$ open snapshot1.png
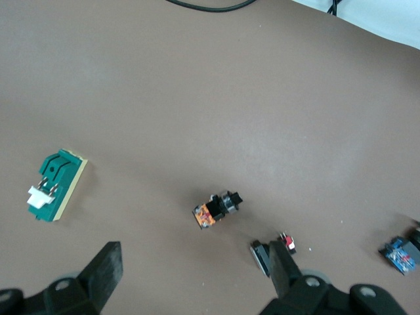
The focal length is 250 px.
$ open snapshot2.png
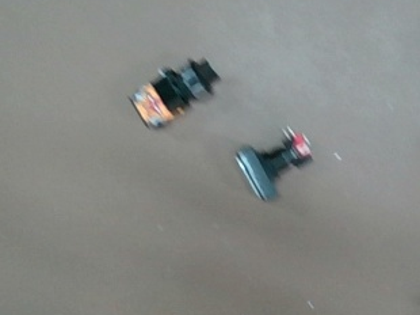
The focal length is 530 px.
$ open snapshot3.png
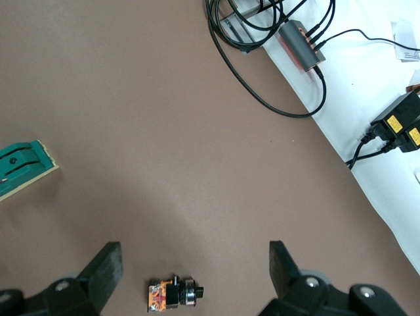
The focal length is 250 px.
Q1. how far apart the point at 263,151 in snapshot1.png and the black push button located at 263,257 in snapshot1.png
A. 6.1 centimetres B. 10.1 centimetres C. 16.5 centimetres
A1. C

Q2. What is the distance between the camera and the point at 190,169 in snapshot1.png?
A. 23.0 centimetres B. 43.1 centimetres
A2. B

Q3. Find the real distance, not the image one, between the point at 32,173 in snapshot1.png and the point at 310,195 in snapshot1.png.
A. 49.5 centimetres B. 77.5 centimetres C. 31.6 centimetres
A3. A

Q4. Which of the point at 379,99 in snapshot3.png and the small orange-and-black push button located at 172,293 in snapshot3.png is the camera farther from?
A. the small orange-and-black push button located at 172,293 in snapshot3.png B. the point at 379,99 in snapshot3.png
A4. B

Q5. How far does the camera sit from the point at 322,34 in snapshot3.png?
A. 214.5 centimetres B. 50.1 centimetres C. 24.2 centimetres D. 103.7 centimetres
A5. B

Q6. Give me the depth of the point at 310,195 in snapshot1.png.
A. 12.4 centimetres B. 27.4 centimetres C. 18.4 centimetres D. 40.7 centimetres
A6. D

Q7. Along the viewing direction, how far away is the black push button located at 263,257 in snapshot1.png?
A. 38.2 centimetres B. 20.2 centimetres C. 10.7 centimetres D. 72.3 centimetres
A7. A

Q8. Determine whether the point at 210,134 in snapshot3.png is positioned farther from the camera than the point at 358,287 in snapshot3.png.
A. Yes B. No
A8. A

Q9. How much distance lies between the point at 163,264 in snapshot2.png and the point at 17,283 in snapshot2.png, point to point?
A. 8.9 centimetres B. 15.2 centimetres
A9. B

